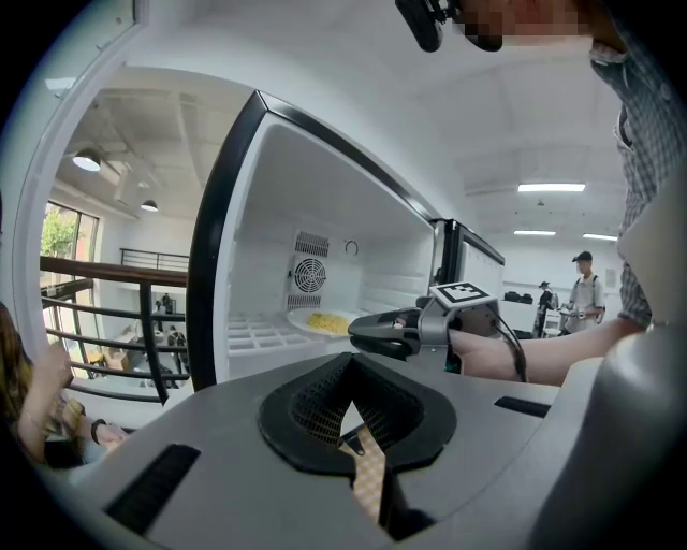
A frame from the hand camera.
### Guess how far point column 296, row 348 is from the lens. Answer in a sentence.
The distance from the camera to point column 296, row 348 is 0.192 meters.

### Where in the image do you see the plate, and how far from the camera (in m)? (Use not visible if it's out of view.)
column 323, row 321, 0.275 meters

